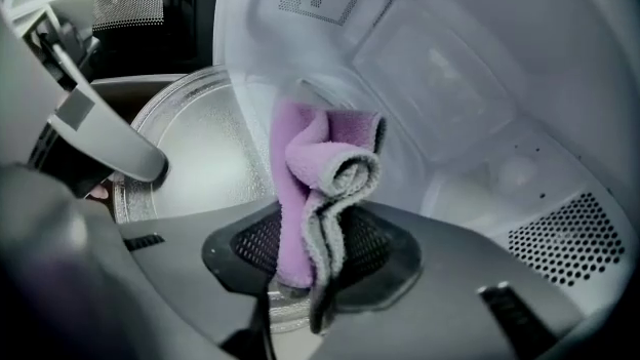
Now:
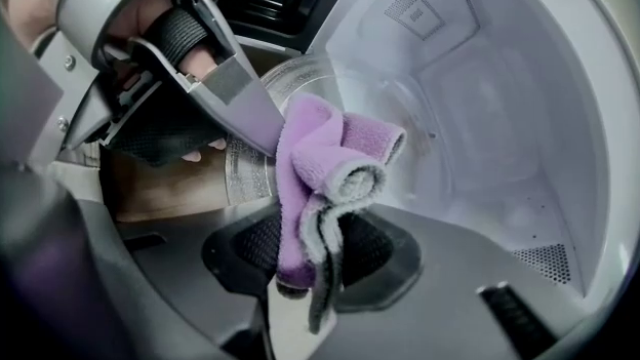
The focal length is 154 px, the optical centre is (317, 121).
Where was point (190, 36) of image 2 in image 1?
moved
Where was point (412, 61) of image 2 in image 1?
[338, 49]
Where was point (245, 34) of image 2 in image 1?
[151, 71]
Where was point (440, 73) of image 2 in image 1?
[372, 53]
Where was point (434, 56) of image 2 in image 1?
[360, 38]
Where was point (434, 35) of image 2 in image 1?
[350, 16]
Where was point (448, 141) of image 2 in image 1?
[404, 118]
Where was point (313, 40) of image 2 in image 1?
[213, 58]
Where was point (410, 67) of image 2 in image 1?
[338, 56]
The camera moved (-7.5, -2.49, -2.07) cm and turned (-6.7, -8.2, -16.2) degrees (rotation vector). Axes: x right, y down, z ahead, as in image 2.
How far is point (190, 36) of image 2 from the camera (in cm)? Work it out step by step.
Same point in image 1: it moved, so can't triangulate
Depth by eye ~ 5.0 cm
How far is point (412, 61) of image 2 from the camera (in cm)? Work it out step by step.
Same point in image 1: (338, 49)
Lens distortion: too large to triangulate
Depth by eye ~ 28.0 cm
